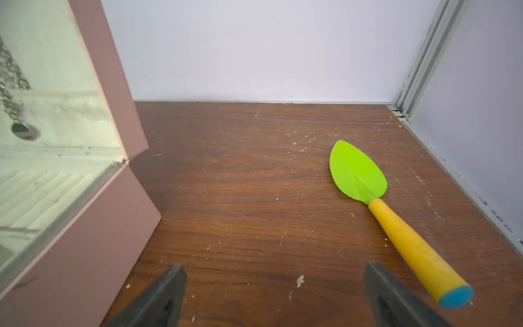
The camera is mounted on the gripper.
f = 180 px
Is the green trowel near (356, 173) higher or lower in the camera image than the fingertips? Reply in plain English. In the camera image, the green trowel near (356, 173) appears higher than the fingertips.
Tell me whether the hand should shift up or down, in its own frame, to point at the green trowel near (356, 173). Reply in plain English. For pointing at the green trowel near (356, 173), the required vertical shift in the end effector's frame is down.
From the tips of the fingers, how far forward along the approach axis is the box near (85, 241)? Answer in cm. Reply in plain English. Along where the gripper points, the separation between its tips and the box near (85, 241) is 3.8 centimetres.
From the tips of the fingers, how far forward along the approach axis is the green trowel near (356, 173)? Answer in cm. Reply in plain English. Along where the gripper points, the separation between its tips and the green trowel near (356, 173) is 17.0 centimetres.
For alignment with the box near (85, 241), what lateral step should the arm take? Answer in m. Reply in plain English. Centering the tool tip on the box near (85, 241) calls for a sideways translation of 0.141 metres to the left.
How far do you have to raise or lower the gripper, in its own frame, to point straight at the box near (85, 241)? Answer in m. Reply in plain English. In the end effector's frame, the vertical correction needed to align with the box near (85, 241) is 0.024 metres down.
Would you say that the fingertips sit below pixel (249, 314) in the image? No.
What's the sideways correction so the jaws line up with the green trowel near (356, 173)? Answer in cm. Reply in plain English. The horizontal offset in the image from the tool tip to the green trowel near (356, 173) is 12.9 centimetres to the right.
